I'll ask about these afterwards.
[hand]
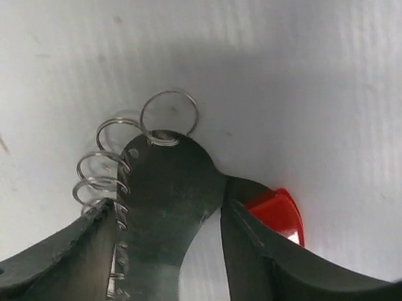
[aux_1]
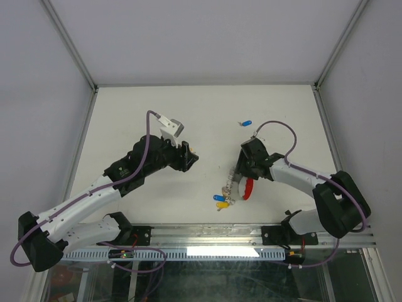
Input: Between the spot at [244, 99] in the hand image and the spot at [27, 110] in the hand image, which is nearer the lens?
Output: The spot at [244, 99] in the hand image
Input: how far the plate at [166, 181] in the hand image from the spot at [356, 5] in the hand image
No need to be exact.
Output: 92 millimetres
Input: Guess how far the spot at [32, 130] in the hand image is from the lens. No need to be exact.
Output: 159 millimetres
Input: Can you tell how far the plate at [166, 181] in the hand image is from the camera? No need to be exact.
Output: 150 millimetres
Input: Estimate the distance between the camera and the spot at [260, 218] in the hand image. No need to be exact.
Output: 141 millimetres
